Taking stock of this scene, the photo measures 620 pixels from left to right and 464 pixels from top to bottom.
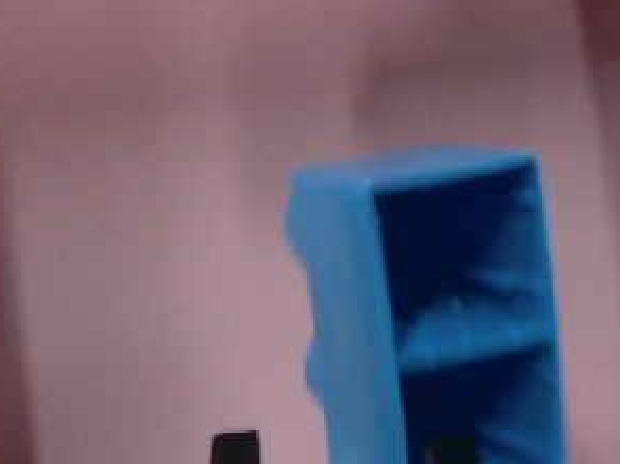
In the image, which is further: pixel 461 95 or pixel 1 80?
pixel 461 95

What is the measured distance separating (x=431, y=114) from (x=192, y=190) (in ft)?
0.255

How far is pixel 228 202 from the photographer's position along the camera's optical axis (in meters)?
0.294

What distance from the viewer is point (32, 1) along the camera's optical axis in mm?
281

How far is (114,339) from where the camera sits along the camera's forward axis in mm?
291

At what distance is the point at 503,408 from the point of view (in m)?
0.226

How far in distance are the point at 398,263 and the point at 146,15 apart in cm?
11.5

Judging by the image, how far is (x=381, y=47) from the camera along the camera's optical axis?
0.299 m

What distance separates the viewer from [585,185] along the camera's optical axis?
312 millimetres

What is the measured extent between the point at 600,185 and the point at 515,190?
82 mm

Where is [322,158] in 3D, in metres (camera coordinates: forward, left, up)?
(0.298, -0.004, 0.023)

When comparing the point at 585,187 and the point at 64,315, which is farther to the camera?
the point at 585,187

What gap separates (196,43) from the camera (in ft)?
0.950

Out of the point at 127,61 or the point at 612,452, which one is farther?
the point at 612,452

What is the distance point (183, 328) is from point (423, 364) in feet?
0.320

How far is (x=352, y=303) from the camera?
0.640 ft

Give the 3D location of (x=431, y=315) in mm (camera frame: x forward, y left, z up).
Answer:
(228, -28, -19)

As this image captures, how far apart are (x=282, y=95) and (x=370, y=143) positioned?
0.102ft

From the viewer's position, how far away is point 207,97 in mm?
291

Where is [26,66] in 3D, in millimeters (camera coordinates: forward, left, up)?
(282, 84, 49)

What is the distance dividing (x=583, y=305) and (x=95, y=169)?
0.516 ft
